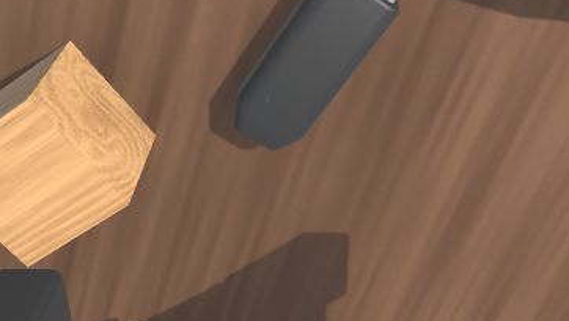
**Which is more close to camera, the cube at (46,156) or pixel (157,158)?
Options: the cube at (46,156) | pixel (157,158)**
the cube at (46,156)

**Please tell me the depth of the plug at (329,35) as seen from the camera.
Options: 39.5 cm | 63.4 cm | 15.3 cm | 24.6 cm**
15.3 cm

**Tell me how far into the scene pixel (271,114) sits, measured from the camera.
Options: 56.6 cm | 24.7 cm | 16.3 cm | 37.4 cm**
16.3 cm

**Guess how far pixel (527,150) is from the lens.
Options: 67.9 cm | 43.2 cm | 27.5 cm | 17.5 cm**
17.5 cm

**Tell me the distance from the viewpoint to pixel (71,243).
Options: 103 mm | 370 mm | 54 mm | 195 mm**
195 mm

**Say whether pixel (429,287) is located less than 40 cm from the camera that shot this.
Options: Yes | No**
Yes

